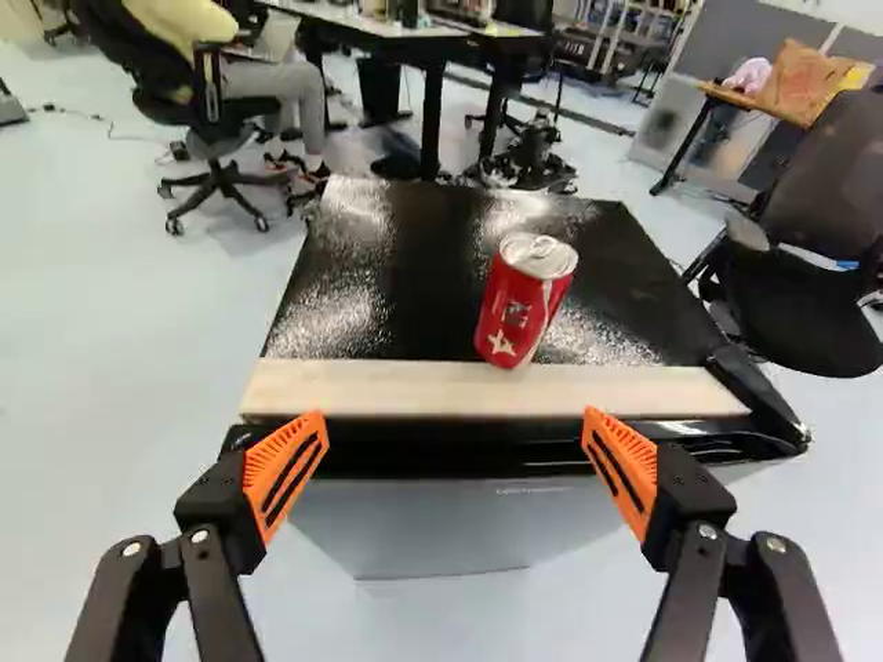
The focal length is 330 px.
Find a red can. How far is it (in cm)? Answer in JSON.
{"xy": [523, 302], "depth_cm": 23.0}
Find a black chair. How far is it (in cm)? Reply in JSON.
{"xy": [794, 312], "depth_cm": 100.1}
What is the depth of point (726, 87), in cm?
217.9
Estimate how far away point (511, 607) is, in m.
0.814
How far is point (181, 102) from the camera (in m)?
1.234
